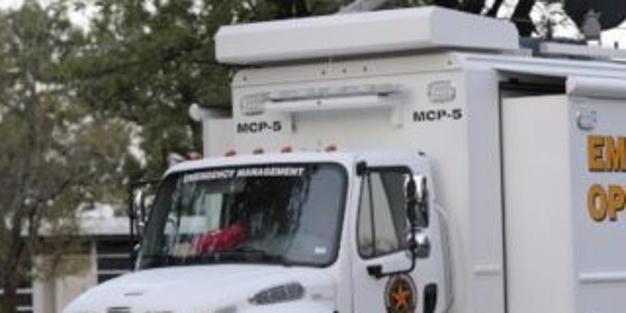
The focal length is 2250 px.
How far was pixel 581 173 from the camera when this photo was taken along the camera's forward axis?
1737 centimetres

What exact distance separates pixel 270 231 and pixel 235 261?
36cm

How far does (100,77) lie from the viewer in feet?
85.8

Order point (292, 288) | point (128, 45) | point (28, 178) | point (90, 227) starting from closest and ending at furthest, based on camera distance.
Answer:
point (292, 288)
point (128, 45)
point (28, 178)
point (90, 227)

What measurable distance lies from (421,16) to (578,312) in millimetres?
2543

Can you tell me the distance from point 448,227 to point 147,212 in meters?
2.36

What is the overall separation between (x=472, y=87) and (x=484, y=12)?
952cm

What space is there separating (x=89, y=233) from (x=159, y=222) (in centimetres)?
2436

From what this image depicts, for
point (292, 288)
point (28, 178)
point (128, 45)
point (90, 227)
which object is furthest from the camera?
point (90, 227)

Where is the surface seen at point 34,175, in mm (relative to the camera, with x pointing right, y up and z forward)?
(-4121, -272, 33171)

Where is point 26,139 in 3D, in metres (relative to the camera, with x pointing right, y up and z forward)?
(-4.30, 0.25, 33.67)

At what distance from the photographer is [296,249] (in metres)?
16.4

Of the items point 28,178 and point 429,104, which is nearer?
point 429,104

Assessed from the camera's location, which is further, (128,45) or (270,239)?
(128,45)

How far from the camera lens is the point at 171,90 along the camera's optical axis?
2628cm

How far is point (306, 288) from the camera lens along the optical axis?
15987 mm

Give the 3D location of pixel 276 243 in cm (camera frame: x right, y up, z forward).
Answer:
(-26, -64, 1646)

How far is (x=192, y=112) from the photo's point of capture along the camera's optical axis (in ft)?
60.8

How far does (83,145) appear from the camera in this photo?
3460 centimetres

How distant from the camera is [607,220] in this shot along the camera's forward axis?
1762 cm

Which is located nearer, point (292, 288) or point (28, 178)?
point (292, 288)

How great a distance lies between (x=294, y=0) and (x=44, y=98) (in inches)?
411

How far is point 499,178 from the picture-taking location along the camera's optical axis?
17.4 m
